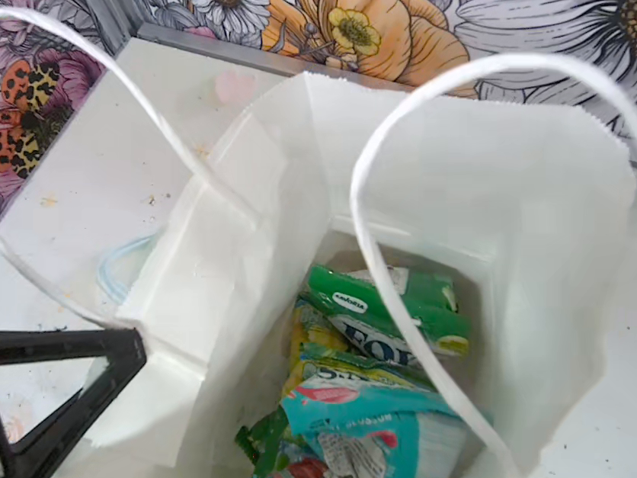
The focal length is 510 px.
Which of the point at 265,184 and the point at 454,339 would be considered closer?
the point at 265,184

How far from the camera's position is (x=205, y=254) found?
0.237m

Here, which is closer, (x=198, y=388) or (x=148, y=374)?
(x=148, y=374)

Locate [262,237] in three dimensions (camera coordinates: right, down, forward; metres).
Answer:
(-0.031, 0.000, 0.261)

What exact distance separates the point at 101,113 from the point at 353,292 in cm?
44.9

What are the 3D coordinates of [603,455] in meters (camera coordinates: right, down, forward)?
(0.199, 0.145, 0.407)

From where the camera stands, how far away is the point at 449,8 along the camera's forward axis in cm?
49.1

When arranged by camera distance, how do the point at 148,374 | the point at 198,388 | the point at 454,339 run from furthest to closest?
the point at 454,339
the point at 198,388
the point at 148,374

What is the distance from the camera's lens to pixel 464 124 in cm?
23.7

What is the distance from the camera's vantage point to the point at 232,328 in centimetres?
26.0

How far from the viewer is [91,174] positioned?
58.4 cm

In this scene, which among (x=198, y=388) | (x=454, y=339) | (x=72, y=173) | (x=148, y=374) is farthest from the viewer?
(x=72, y=173)

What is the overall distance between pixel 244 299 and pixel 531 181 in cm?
14.8

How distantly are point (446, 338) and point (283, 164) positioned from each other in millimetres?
177

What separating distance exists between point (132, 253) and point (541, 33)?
0.433 m

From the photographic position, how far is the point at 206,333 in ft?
0.788

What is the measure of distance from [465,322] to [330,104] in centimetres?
18.6

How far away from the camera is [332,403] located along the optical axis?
262 millimetres

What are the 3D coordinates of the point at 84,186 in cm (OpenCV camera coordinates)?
(-28.3, -5.8, 57.6)

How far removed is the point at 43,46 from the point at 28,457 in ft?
1.948

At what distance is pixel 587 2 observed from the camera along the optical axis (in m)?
0.436

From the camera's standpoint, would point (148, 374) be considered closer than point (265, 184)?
Yes

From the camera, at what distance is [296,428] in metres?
0.253
